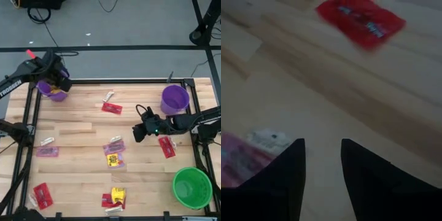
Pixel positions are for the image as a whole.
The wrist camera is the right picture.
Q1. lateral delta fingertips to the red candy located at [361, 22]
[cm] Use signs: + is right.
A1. 5.6

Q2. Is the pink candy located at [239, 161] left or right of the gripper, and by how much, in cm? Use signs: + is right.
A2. -9.1

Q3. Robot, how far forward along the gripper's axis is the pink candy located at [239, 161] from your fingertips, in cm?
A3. 10.7

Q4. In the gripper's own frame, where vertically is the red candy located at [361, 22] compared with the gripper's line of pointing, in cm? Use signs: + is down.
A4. -7.3

